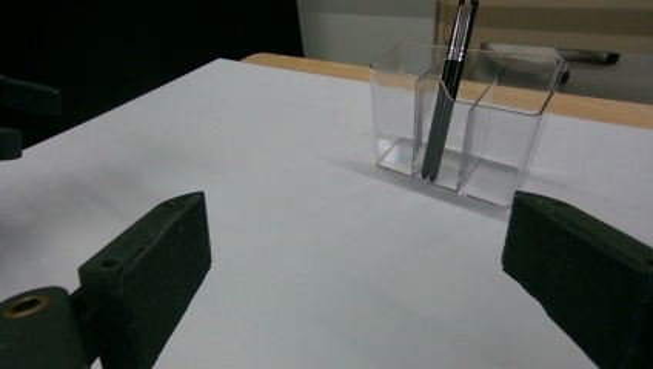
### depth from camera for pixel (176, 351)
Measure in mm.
213 millimeters.

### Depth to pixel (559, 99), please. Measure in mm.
417 millimeters.

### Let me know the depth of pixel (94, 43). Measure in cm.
113.7 centimeters.

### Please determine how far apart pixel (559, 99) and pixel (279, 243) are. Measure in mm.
394 millimeters.

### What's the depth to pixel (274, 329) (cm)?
21.6 centimeters.

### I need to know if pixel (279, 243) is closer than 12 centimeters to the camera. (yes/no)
No.

